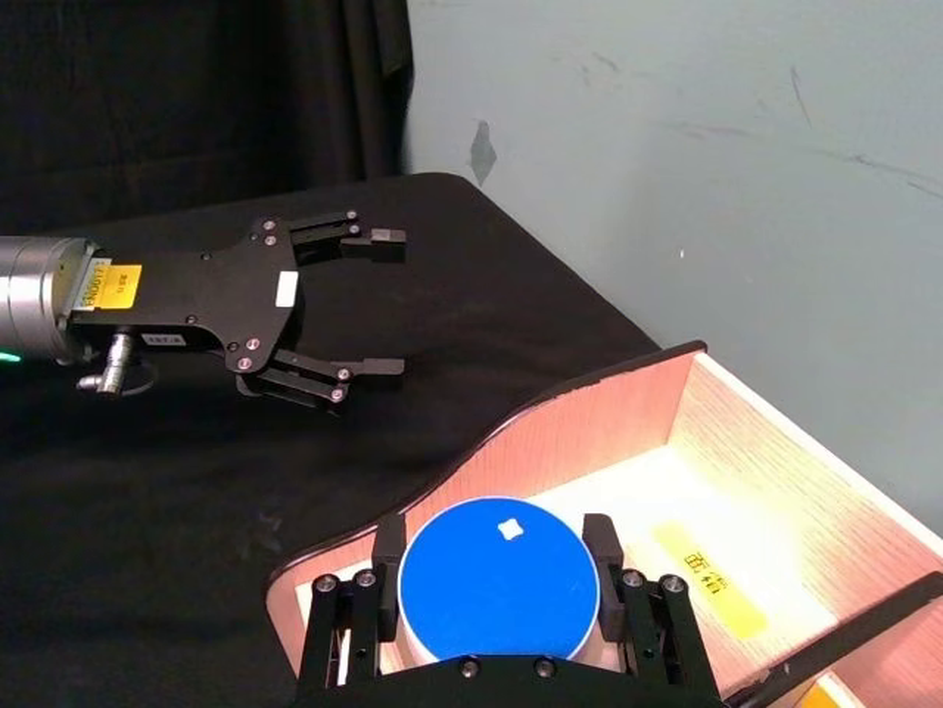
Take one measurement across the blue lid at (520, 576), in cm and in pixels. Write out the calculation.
Actual size: about 4.7 cm
Edges: (399, 578), (597, 576)
Size in pixels = sqrt((597 - 399)^2 + (578 - 576)^2) = 198 px
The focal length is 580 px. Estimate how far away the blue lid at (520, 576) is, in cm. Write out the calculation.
Distance = focal length * actual size / size in pixels = 580 * 4.7 / 198 = 13.8 cm
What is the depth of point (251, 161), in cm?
83.7
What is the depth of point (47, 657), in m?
0.27
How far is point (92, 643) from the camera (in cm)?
27.8
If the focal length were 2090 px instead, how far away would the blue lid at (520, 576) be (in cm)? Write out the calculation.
Distance = focal length * actual size / size in pixels = 2090 * 4.7 / 198 = 49.6 cm
